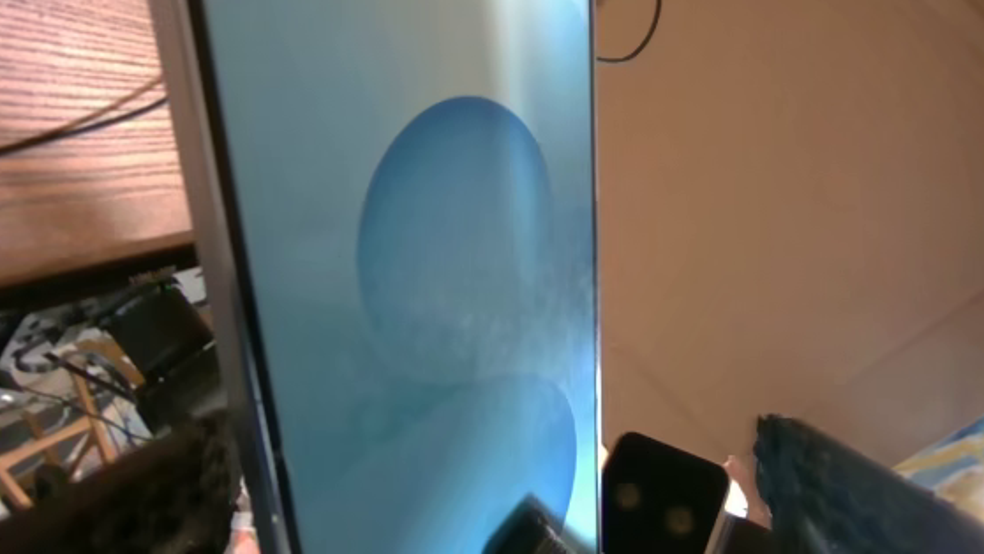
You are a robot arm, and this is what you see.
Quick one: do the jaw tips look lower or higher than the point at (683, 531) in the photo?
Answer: higher
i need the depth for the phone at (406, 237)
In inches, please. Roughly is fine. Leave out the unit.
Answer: 3
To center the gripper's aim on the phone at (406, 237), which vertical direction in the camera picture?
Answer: up
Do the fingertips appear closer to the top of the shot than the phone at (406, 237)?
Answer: no
